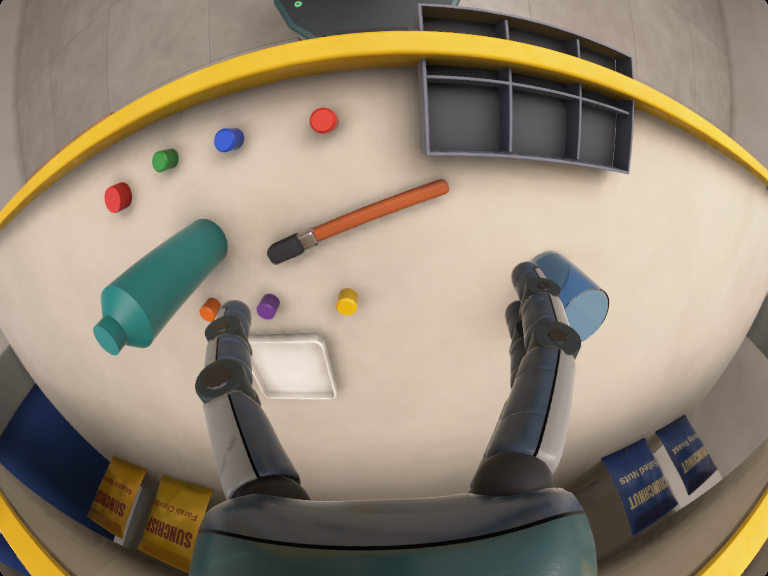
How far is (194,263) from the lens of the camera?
0.21m

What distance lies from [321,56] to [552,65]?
177 millimetres

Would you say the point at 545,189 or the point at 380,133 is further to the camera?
the point at 545,189

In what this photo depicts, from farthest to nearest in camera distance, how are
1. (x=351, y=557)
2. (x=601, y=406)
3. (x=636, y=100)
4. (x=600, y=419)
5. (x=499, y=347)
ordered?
(x=600, y=419) > (x=601, y=406) > (x=499, y=347) > (x=636, y=100) > (x=351, y=557)

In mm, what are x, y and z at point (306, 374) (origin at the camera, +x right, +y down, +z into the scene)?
(-105, 117, 368)

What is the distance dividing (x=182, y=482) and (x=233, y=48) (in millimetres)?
1587

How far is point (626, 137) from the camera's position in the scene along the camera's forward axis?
7.51 inches

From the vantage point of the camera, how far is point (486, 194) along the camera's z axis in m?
0.26

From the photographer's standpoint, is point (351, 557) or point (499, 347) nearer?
point (351, 557)

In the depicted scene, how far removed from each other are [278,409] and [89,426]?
1012mm

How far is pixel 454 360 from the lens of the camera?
0.37 metres

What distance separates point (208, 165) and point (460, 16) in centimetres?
26.6

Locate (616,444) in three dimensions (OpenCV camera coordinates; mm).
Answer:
(795, 535, 652)

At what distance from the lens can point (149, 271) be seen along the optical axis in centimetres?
16.4

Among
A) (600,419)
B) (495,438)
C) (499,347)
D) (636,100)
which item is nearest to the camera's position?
(495,438)

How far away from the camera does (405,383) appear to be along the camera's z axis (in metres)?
0.39

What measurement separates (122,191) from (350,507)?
1.204 feet

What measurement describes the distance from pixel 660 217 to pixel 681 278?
17.1 centimetres

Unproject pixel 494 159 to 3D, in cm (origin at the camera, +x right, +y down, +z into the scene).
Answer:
(10.3, -12.0, 23.7)

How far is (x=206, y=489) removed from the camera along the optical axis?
2.285 ft

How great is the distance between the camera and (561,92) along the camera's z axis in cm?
17.5

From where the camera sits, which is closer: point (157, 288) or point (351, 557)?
point (351, 557)

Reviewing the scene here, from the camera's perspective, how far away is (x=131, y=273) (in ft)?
0.50
